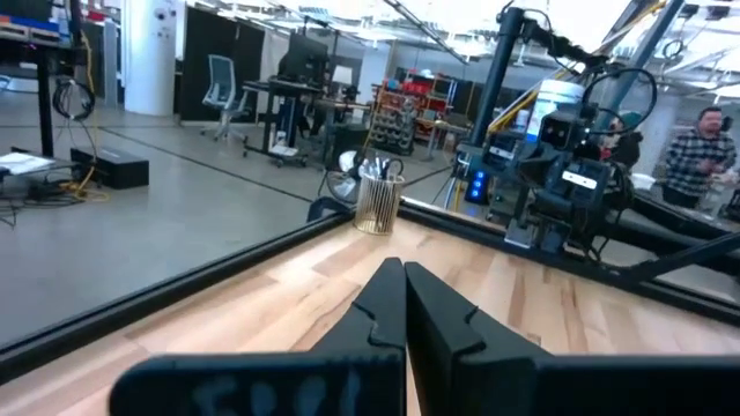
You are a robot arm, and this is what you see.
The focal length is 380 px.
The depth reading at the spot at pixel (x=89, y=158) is 2.61 metres.
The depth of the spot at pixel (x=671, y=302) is 0.52 metres.
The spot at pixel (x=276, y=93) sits 3.86 metres from the camera.
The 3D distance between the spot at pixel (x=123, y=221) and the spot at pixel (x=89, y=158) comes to 0.84 metres.
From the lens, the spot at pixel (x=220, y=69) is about 4.21 metres away.
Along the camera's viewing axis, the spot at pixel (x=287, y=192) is 2.97 metres out.
